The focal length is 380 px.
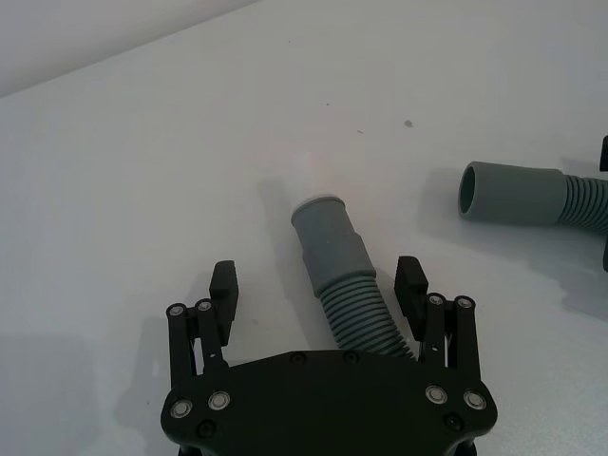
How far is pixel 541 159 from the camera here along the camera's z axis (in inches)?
7.51

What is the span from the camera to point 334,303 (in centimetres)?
14.1

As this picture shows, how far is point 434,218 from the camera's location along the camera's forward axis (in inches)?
6.54

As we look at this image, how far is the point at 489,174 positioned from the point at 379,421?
0.359 ft

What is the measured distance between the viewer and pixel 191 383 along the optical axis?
0.327 feet

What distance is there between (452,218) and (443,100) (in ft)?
0.240

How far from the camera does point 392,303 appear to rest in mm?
159

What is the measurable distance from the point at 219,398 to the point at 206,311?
44 mm

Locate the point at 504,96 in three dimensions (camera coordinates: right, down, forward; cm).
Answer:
(11.2, -7.1, 20.9)

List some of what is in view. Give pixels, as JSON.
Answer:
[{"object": "table", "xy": [142, 142]}]

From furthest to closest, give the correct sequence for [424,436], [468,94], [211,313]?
[468,94] → [211,313] → [424,436]

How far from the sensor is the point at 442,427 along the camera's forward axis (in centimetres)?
8.8

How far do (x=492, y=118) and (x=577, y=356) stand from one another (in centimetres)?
12.2

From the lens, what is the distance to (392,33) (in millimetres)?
225

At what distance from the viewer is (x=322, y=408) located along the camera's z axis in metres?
0.093

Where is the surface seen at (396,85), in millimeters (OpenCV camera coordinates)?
(50, -75, 204)

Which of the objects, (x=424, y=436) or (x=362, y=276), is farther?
(x=362, y=276)
